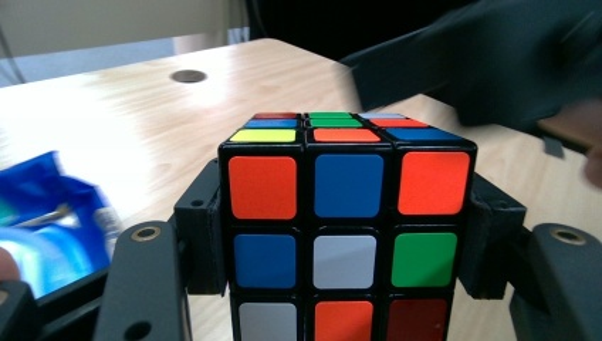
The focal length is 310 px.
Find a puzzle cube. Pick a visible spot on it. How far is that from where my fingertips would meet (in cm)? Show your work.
Where the fingertips would meet: at (327, 175), depth ≈ 11.2 cm
Puzzle cube: at (347, 213), depth ≈ 7.6 cm
Forward = object depth − fingertip depth = 7.6 − 11.2 = -3.6 cm
Right of the fingertips ≈ 0.2 cm
Down from the fingertips ≈ 0.9 cm
Straight-line distance = √(forward² + right² + down²) = √((-3.6)² + 0.2² + 0.9²) = 3.7 cm
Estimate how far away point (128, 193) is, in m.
0.246
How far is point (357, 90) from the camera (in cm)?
11.8
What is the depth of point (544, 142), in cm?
39.4
